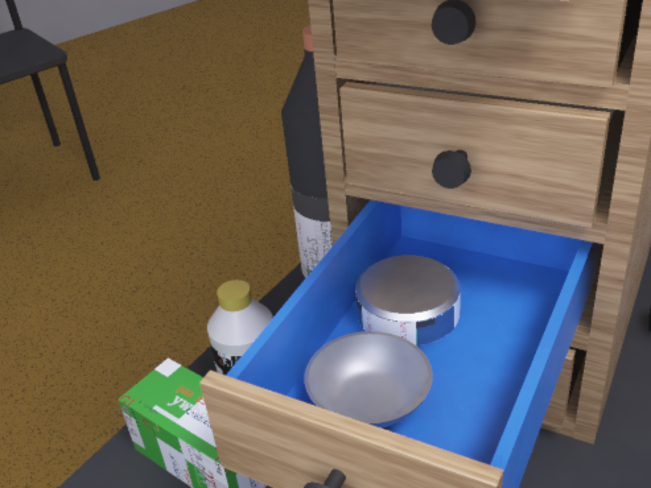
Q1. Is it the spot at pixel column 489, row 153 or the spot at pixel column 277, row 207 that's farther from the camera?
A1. The spot at pixel column 277, row 207

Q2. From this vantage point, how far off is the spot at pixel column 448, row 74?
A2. 52.9 cm

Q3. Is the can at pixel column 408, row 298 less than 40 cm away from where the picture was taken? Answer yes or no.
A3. No

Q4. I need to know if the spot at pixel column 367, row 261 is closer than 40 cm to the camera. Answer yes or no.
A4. No

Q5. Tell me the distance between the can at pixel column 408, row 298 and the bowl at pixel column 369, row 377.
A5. 7.2 cm

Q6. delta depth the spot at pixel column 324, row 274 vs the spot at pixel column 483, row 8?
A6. 10.3 cm

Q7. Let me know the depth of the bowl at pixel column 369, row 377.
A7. 56.8 cm

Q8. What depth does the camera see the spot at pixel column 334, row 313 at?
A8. 61.6 cm

